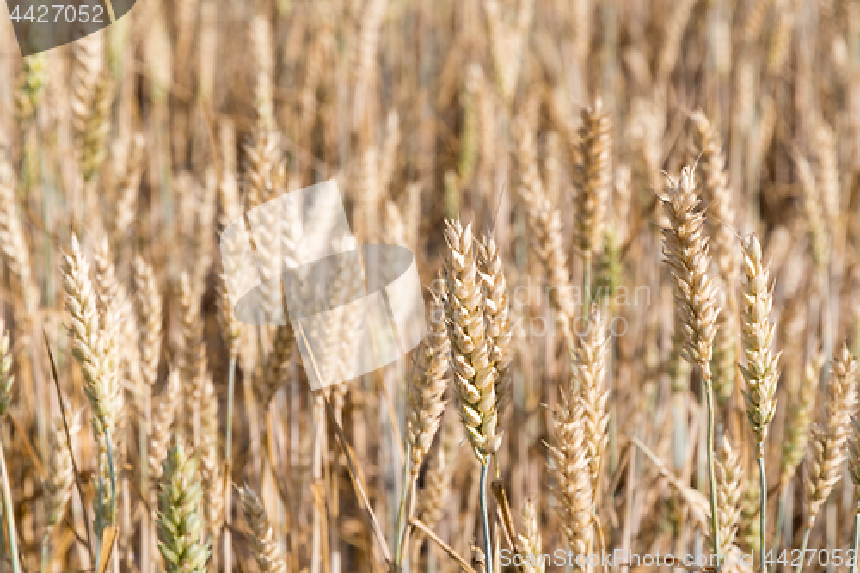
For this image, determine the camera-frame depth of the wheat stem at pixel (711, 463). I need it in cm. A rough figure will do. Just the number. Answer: 37
